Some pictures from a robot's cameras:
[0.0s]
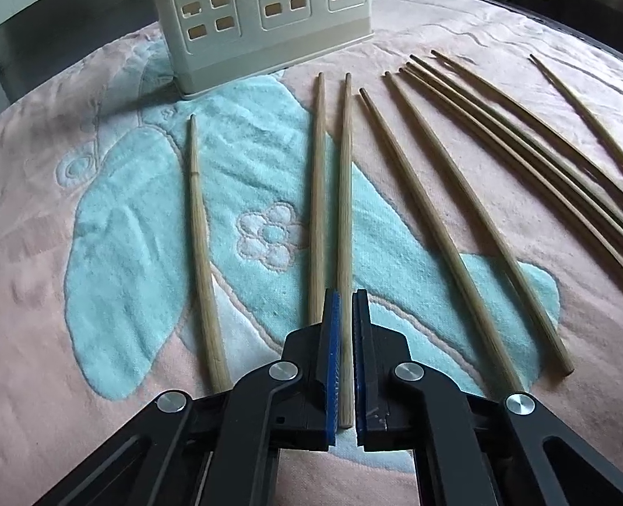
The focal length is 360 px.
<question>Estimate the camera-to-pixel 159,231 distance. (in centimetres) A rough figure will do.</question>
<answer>18</answer>
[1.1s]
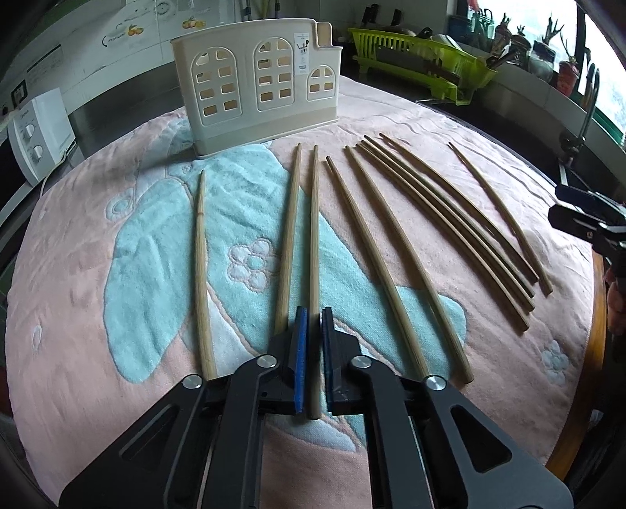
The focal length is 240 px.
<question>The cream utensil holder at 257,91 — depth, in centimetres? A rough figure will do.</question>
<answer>21</answer>
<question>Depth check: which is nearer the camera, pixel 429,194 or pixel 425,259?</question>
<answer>pixel 425,259</answer>
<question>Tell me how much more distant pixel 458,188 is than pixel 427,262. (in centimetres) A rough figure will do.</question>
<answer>6</answer>
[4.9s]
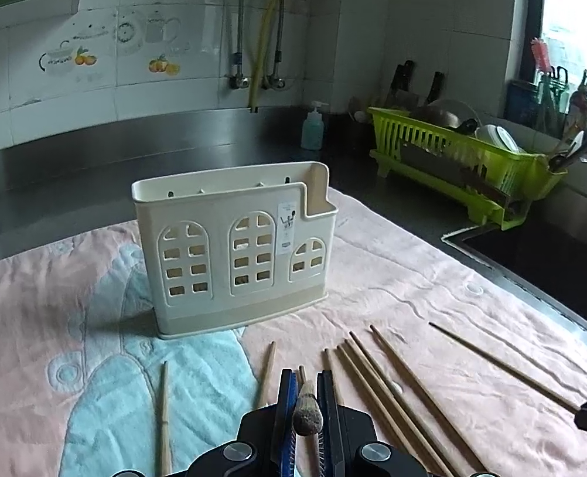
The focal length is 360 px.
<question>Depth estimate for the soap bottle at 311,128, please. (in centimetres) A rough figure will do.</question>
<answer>114</answer>
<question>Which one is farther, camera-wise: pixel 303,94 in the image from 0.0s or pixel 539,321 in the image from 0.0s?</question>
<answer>pixel 303,94 in the image from 0.0s</answer>
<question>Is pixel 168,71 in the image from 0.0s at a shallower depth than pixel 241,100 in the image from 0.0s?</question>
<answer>no</answer>
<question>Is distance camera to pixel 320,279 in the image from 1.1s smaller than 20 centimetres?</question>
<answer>yes</answer>
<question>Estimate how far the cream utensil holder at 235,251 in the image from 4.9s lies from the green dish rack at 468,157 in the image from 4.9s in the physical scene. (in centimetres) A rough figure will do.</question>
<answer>60</answer>
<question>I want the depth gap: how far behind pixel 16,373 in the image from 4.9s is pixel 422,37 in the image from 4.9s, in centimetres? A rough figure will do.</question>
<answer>78</answer>
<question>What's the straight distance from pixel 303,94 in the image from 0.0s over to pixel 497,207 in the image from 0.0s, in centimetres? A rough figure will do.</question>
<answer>16</answer>
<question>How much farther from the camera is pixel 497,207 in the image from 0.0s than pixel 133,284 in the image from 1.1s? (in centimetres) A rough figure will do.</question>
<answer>4</answer>
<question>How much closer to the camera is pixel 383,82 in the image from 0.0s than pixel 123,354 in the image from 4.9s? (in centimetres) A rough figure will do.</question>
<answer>6</answer>
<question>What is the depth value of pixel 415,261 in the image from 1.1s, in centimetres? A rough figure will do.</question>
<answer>15</answer>
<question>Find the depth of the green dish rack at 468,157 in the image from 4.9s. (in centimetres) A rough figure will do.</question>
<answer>70</answer>
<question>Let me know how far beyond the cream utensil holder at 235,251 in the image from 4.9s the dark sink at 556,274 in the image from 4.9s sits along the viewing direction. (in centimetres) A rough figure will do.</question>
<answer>24</answer>
